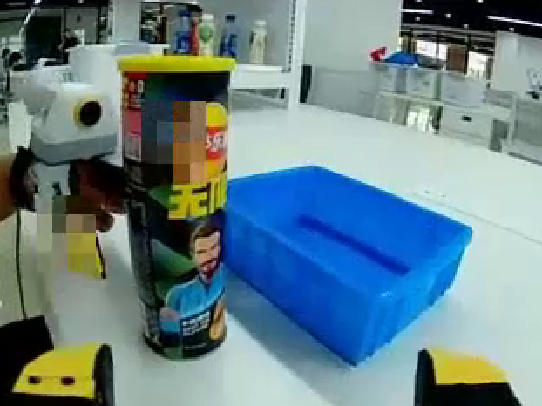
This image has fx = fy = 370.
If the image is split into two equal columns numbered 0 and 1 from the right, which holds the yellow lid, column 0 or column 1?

Column 1.

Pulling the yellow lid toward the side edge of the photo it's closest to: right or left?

Left.

